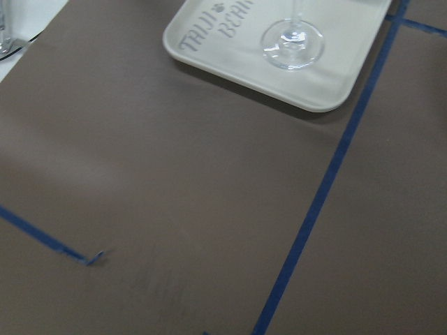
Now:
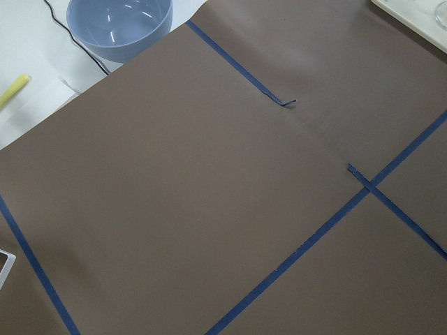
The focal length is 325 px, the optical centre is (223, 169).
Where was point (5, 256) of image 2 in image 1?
out of view
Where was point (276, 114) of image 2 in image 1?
[82, 282]
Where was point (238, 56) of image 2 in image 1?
[13, 203]
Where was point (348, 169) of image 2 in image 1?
out of view
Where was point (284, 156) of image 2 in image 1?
out of view
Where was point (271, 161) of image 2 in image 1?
out of view
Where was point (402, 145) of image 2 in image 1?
[269, 272]
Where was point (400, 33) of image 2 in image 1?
[225, 91]
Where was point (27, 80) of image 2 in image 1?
out of view
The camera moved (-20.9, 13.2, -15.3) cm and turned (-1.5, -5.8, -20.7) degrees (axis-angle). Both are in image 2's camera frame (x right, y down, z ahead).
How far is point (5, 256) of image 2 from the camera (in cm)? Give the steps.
In image 1: out of view, so can't triangulate
Estimated depth ≈ 42.9 cm
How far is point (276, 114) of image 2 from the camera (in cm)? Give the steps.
In image 1: (82, 282)
Lens distortion: small
Corrected for the turn = (82, 282) rotated by (1.5, 5.8, 20.7) degrees = (92, 220)
Disparity in x = 92 - 276 = -184 px
Pixels from centre = 92 - 223 = -131 px
Depth = (focal length * move right - pixels from centre * move ahead) / disparity = (325 * (-20.9) - (-131) * (-15.3)) / (-184) = (-6792.5 - 2004.3) / (-184) = -8796.8 / (-184) = 47.8 cm
